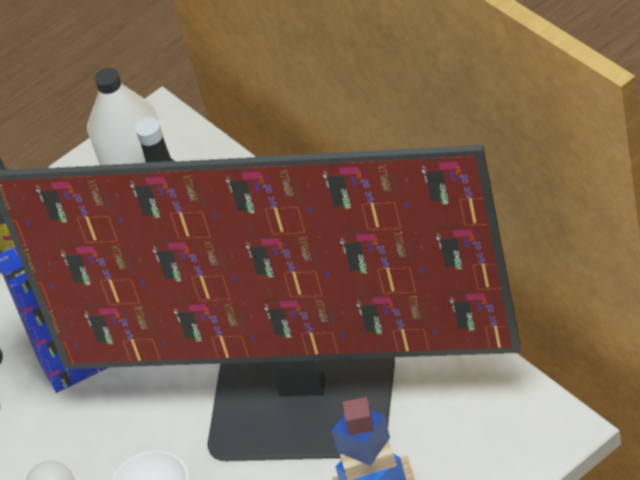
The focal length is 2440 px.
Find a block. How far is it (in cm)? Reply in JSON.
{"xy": [362, 442], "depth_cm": 270.5}
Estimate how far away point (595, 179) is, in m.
2.652
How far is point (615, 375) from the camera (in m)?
2.918
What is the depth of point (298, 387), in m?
2.947
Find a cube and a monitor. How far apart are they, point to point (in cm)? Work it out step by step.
Cube: at (358, 416), depth ≈ 269.5 cm
Monitor: at (269, 277), depth ≈ 278.3 cm
Difference across the image ≈ 18.2 cm
Depth difference = 278.3 - 269.5 = 8.8 cm
Straight-line distance = sqrt(difference across the image^2 + depth difference^2) = sqrt(18.2^2 + 8.8^2) = 20.2 cm
